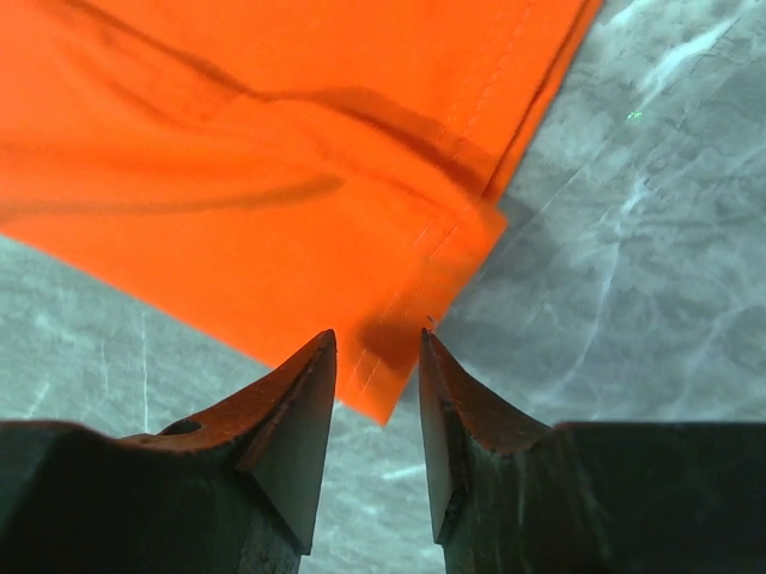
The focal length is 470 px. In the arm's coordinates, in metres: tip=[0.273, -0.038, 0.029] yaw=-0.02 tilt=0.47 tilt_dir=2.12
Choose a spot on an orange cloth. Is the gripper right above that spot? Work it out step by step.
Orange cloth: at (285, 170)
Going straight down, the gripper lands at: (388, 319)
Error right in the picture ≈ -0.029 m
Error up in the picture ≈ 0.051 m
Picture right, in the arm's axes = (cos(yaw), sin(yaw)) = (cos(-0.02), sin(-0.02)) = (1.000, -0.020)
Picture up, in the arm's axes = (-sin(yaw), cos(yaw)) = (0.020, 1.000)
Move = error right × picture right + error up × picture up = -0.029 × (1.000, -0.020) + 0.051 × (0.020, 1.000) = (-0.028, 0.052) m
Target = tip + move = (0.273, -0.038) + (-0.028, 0.052) = (0.245, 0.014) m
Length of the move = √((-0.028)² + 0.052²) = 0.059 m
Lined up (within 0.02 m)? 0.059 ≥ 0.02, so no
